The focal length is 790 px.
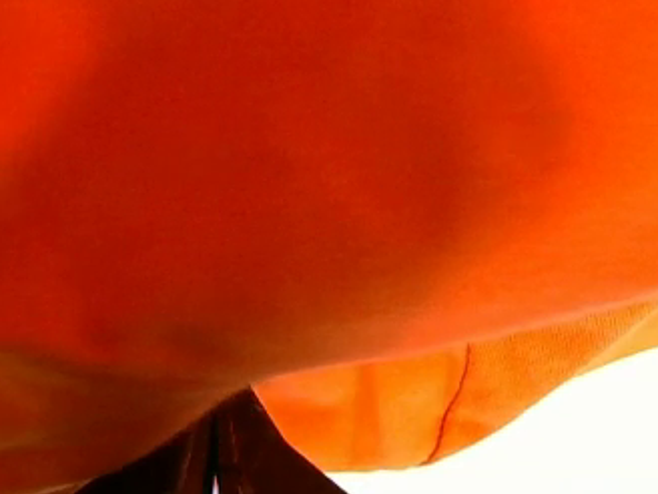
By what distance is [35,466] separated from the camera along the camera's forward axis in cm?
11.3

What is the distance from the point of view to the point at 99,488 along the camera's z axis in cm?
8.5

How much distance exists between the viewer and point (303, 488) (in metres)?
0.088

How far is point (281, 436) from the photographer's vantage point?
0.107 meters
